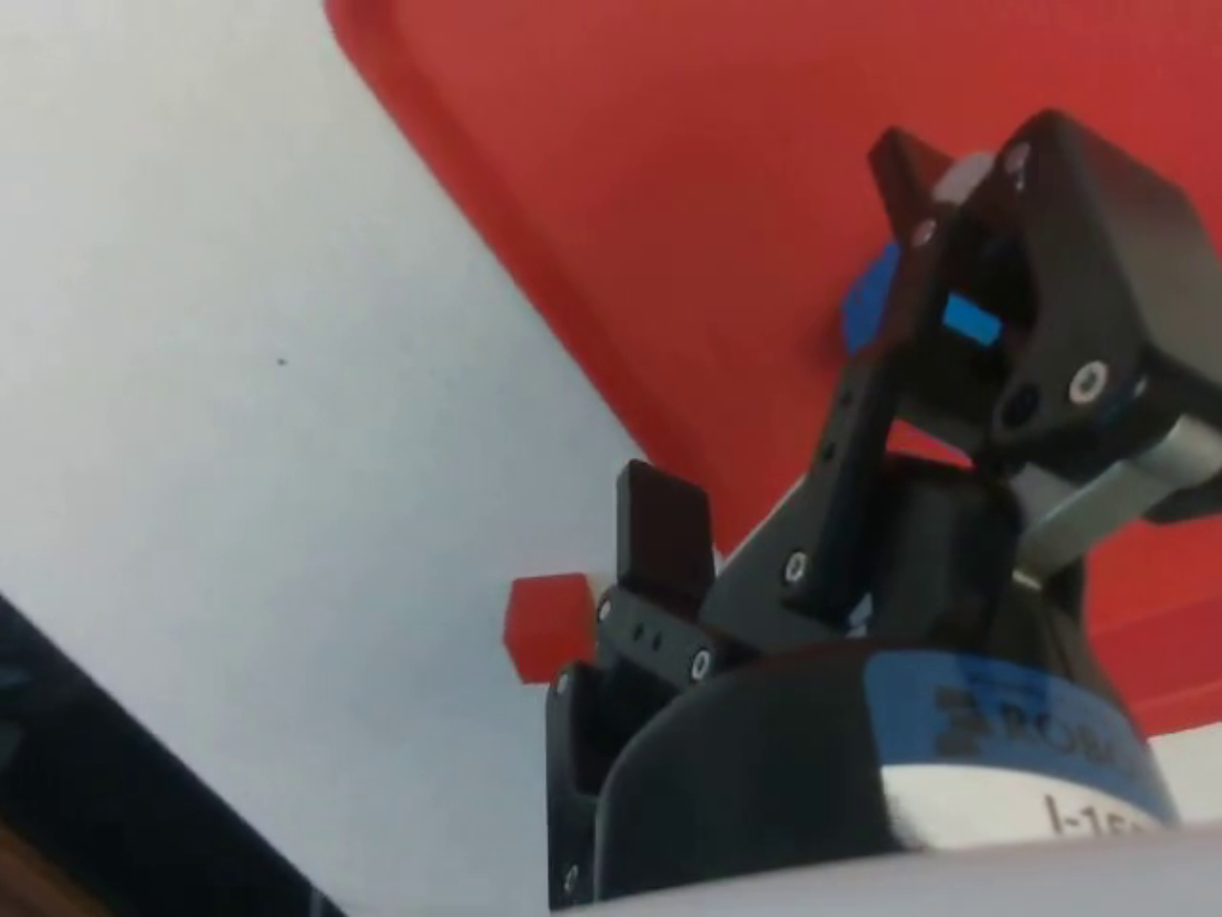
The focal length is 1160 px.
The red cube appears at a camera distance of 42.8 centimeters.
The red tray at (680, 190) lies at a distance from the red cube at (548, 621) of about 17.1 centimeters.
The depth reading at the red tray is 33.3 centimeters.
